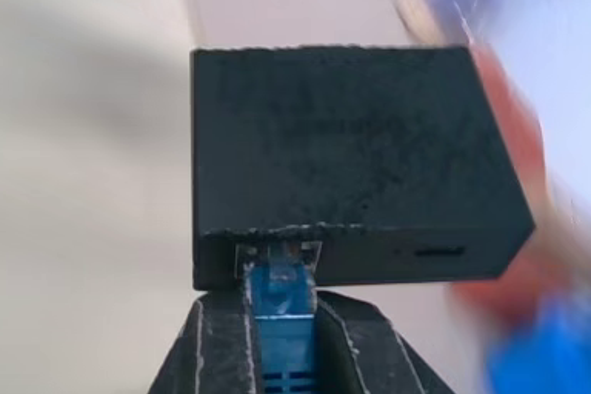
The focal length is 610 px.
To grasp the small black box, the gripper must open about 5 cm.
